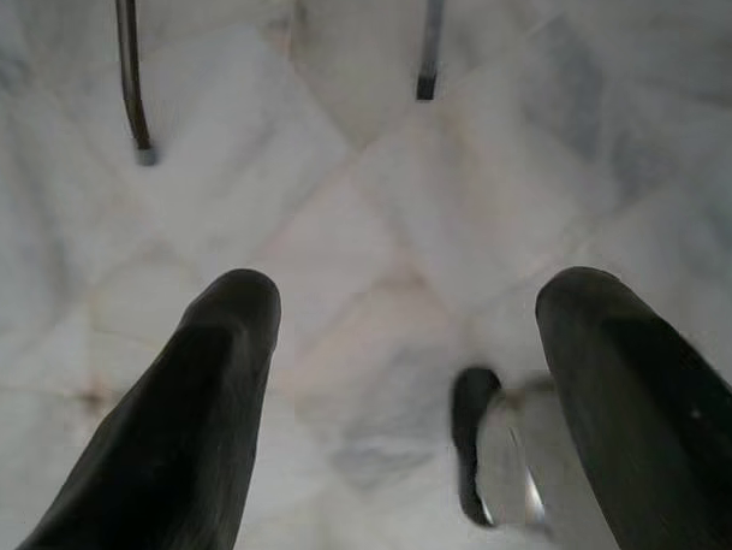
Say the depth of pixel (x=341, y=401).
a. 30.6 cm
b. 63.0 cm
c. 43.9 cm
b
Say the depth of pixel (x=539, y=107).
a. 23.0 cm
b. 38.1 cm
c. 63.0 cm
c
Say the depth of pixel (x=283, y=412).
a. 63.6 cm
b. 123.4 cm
a
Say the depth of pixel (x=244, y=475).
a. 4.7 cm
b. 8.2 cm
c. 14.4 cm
b
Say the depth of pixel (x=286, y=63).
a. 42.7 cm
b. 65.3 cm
b
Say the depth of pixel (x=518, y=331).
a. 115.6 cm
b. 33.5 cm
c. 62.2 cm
c
